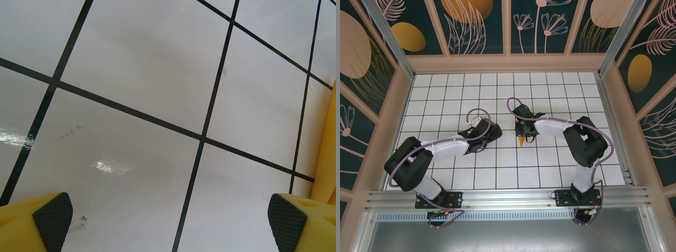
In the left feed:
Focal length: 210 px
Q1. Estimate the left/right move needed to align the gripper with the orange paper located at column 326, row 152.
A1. Right: 14.9cm.

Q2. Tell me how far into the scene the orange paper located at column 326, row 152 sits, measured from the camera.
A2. ~19.5cm.

